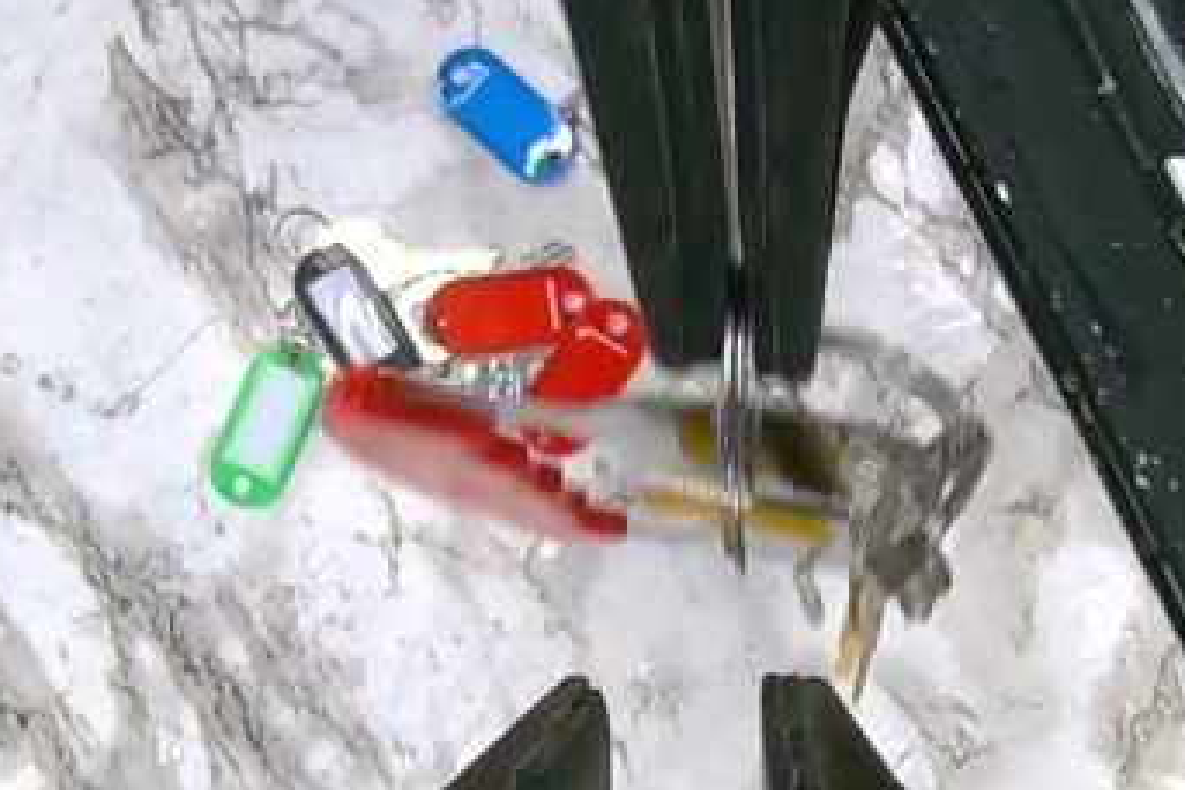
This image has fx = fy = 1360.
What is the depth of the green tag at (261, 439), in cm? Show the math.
Actual size ~ 4.9 cm
Edges: (232, 504), (302, 350)
Size in the image = sqrt((302 - 232)**2 + (504 - 350)**2) = 169 px
Distance from the camera = focal length * actual size / size in the image = 1360 * 4.9 / 169 = 39.4 cm
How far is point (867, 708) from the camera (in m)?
0.384
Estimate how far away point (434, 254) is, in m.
0.393
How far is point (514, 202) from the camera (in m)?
0.394
